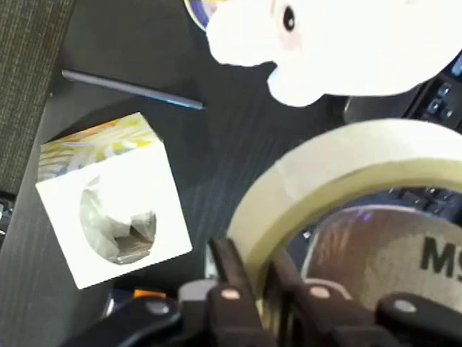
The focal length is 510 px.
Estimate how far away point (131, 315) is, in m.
0.117
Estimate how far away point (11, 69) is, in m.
1.191
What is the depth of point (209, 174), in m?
0.598
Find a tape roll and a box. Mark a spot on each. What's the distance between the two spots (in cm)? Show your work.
Tape roll: pixel (374, 155), depth ≈ 13.7 cm
Box: pixel (107, 191), depth ≈ 46.4 cm
Offset in the image plane ≈ 10.3 cm
Depth offset = 46.4 - 13.7 = 32.7 cm
Straight-line distance = sqrt(offset in the image plane^2 + depth offset^2) = sqrt(10.3^2 + 32.7^2) = 34.3 cm
